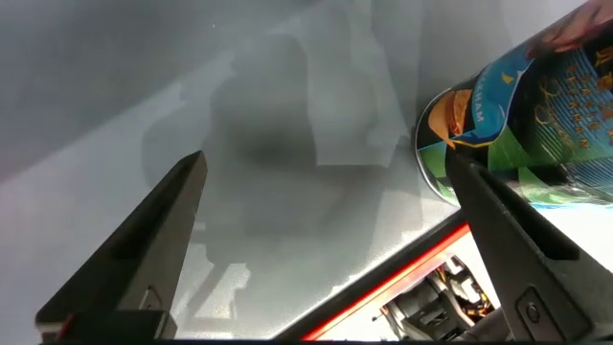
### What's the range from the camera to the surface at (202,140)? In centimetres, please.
16.3 centimetres.

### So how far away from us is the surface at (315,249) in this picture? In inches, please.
6.3 inches.

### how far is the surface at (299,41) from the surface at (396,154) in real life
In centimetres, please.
8.0 centimetres.

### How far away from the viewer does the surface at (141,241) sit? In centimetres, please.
8.4 centimetres.

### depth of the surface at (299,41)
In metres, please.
0.169 metres.

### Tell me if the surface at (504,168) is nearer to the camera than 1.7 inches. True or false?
False.

